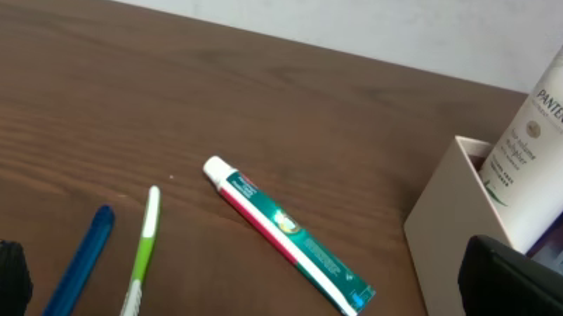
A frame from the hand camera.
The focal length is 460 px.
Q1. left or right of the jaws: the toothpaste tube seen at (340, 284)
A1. right

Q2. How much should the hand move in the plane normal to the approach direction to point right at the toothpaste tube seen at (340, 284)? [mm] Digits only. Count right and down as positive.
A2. [67, 157]

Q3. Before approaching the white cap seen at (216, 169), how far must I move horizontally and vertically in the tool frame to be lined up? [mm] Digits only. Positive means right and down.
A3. [-13, 124]

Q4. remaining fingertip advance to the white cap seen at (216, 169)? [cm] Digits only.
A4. 21.4

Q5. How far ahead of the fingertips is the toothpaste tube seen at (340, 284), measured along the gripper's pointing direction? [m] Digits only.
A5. 0.136

